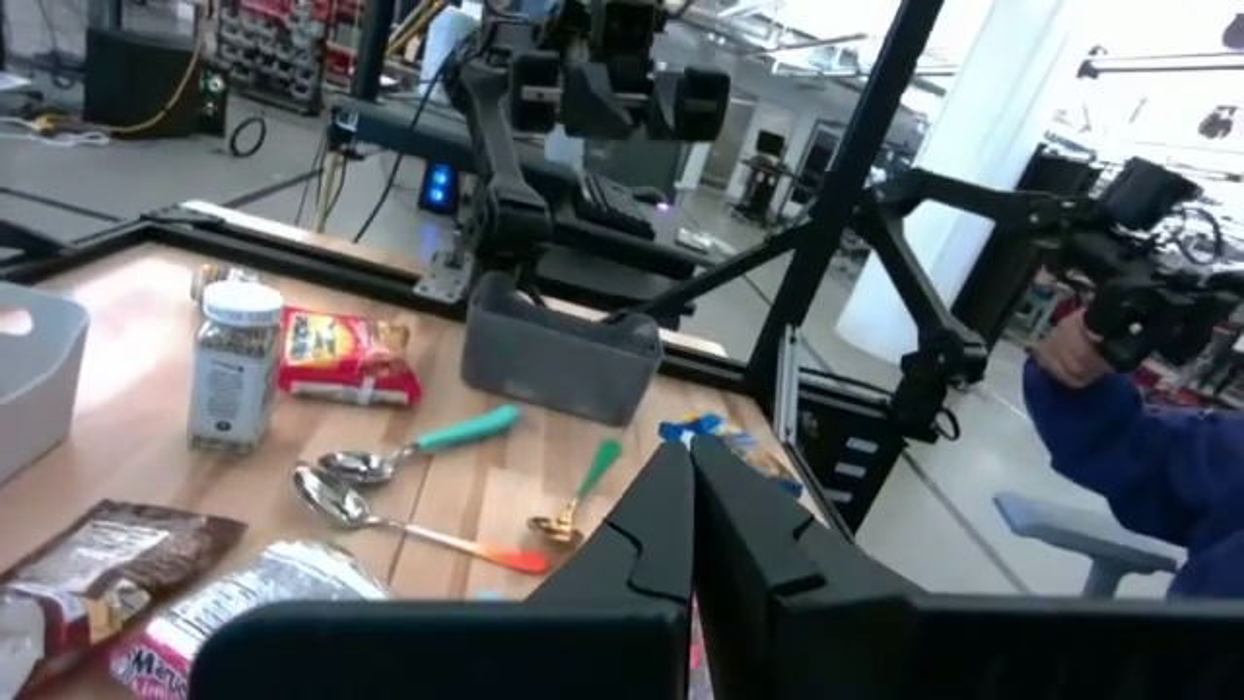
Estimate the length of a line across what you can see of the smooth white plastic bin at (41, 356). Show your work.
Real span ~ 9.5 cm
Edges: (44, 292), (44, 452)
Span in the image = 452 - 292 = 160 px
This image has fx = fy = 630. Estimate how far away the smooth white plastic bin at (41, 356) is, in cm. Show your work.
Distance from the camera = focal length * real span / span in the image = 630 * 9.5 / 160 = 37.4 cm
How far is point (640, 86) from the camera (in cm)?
52.5
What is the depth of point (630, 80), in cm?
52.3
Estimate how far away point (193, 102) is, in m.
4.081
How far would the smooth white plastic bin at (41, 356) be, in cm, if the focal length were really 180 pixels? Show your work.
Distance from the camera = focal length * real span / span in the image = 180 * 9.5 / 160 = 10.7 cm
